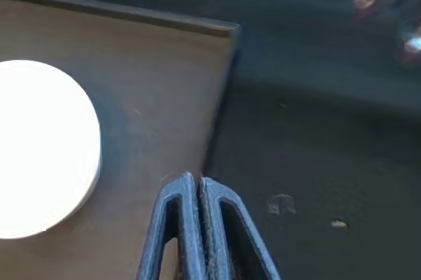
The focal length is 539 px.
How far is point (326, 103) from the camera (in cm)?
38.5
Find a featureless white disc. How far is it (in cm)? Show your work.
Location: (12, 148)
Edge pixels: (12, 60), (12, 239)
Apparent span = 239 − 60 = 179 px
Real span ≈ 12.9 cm
Distance from the camera = focal length × real span ÷ apparent span = 539 × 12.9 ÷ 179 = 38.8 cm
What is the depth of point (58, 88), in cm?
37.6
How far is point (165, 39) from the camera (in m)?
0.406
